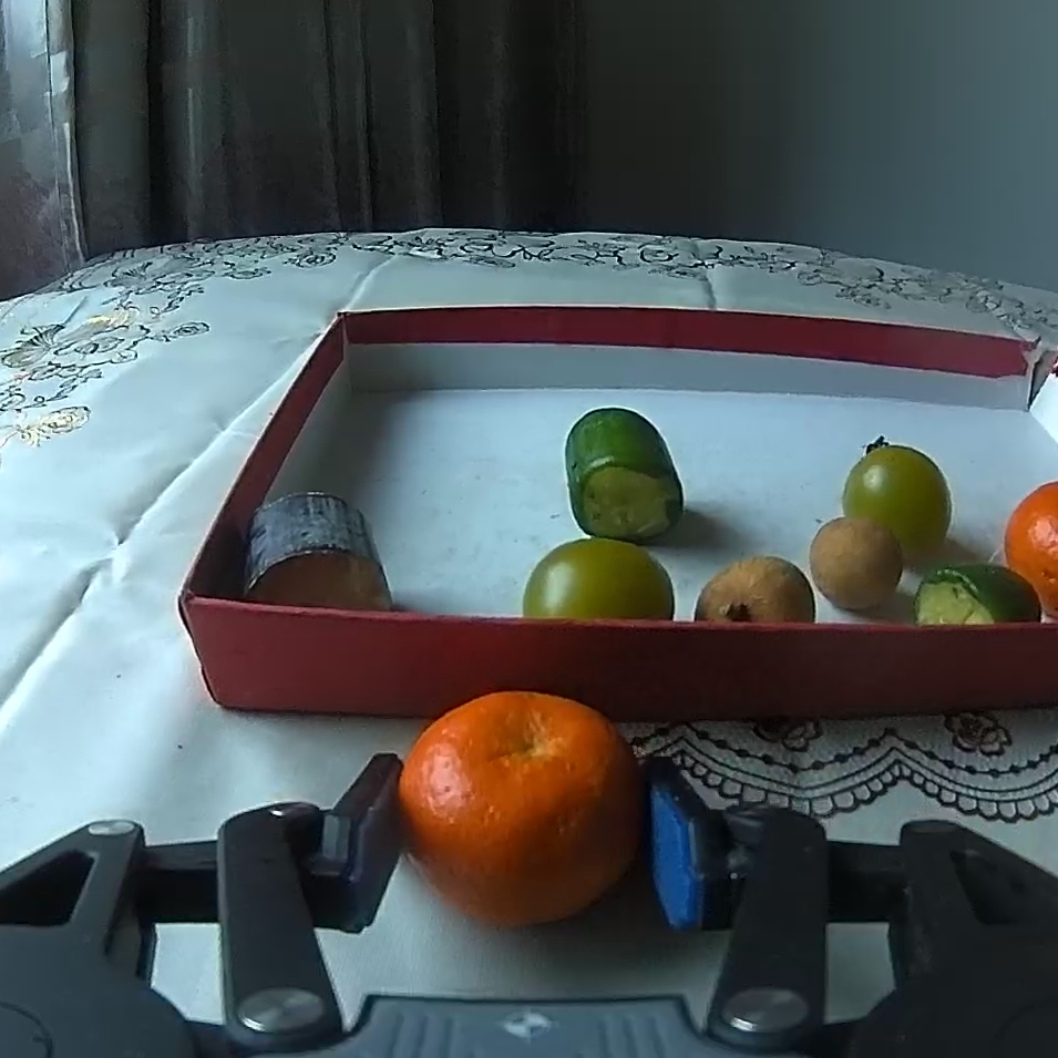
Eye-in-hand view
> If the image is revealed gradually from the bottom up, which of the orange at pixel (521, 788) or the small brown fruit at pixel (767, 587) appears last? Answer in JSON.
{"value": "the small brown fruit"}
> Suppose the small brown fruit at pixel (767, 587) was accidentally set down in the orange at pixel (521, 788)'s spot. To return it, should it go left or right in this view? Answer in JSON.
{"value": "right"}
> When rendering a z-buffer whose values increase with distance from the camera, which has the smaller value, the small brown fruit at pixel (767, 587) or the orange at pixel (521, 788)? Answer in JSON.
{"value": "the orange"}
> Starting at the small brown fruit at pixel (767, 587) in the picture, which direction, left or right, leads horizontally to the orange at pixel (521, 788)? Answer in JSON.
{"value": "left"}
